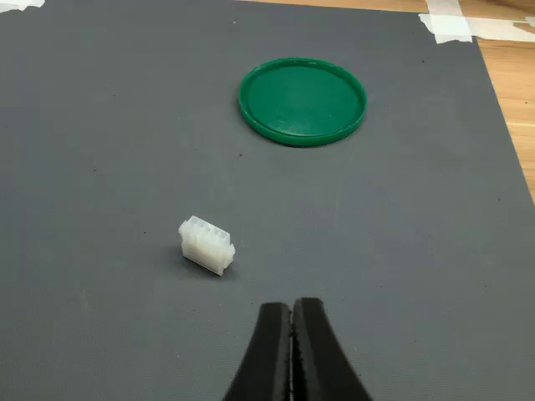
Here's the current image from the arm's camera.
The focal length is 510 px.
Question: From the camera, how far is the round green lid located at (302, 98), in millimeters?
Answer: 344

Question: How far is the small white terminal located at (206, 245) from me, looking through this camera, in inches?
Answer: 9.8

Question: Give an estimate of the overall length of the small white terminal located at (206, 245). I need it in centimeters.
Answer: 3.2

